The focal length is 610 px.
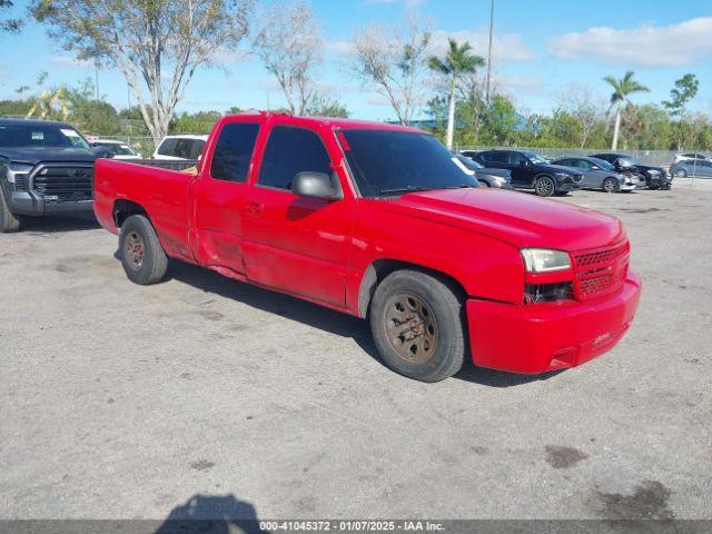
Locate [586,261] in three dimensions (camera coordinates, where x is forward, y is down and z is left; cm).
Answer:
(384, -3, -146)

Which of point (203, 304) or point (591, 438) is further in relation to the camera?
point (203, 304)

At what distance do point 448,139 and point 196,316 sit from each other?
3883cm

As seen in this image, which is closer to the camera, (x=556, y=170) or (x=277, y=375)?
(x=277, y=375)

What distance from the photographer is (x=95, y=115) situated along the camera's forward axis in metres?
41.2

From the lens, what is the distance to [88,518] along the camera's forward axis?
2723 mm

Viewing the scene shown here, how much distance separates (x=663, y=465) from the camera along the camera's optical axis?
327 cm

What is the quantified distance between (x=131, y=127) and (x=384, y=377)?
4322 centimetres

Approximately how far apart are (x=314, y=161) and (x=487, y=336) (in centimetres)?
197

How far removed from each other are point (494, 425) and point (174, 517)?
1910 mm

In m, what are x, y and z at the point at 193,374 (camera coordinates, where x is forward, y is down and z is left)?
(4.31, 0.76, 1.16)

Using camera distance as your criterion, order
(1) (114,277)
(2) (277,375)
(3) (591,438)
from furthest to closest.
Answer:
(1) (114,277), (2) (277,375), (3) (591,438)

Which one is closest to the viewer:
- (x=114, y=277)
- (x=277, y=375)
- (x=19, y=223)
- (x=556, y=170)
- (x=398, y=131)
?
(x=277, y=375)

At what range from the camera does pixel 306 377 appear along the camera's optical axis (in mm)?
4301

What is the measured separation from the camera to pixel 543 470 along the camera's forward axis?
3213 millimetres

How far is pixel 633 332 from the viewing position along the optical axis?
5.53 meters

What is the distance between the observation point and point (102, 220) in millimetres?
7102

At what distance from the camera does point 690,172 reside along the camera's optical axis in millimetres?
38875

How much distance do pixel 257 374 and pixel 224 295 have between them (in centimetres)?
226

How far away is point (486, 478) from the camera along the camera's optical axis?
3.10 meters

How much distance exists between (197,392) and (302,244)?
4.53 ft

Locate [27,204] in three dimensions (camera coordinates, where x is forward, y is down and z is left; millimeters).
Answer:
(9234, -956, 4998)
